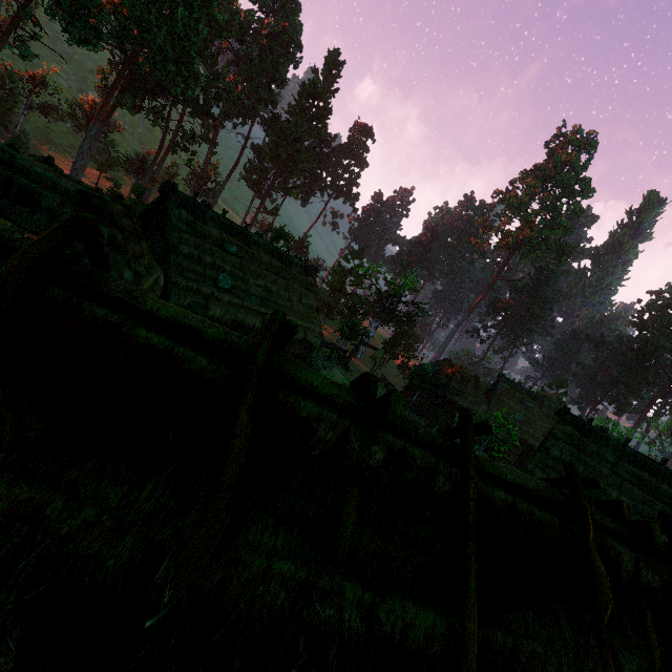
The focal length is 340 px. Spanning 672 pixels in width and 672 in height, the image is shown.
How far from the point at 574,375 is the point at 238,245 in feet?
248

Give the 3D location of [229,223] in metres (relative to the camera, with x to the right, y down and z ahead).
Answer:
(-6.41, -6.79, 20.20)

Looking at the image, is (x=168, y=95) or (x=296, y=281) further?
(x=168, y=95)

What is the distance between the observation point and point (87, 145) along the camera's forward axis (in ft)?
110

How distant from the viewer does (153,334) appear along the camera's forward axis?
256 cm

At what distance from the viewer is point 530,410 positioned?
37.5 m

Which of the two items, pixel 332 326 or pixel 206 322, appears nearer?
pixel 206 322

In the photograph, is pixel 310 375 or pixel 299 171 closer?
pixel 310 375

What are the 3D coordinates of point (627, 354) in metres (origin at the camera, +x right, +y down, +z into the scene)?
(55.39, 3.49, 63.88)

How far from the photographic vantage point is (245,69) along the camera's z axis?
48062 millimetres

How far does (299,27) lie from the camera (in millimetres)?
50406

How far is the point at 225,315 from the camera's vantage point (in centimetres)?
1841

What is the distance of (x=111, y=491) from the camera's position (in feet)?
6.93

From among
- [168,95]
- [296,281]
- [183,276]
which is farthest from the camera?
[168,95]

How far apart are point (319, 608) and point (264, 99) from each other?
58439 millimetres

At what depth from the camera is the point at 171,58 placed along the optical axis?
109 ft

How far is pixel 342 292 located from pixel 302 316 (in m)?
32.8

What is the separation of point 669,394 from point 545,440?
231ft

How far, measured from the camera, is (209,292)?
57.7ft

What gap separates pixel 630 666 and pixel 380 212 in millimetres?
76166

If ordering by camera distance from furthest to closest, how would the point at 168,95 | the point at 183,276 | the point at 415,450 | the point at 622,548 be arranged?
the point at 168,95
the point at 183,276
the point at 622,548
the point at 415,450

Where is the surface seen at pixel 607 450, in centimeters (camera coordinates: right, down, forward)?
(1564, 662, 1936)

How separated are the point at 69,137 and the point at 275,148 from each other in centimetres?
2927
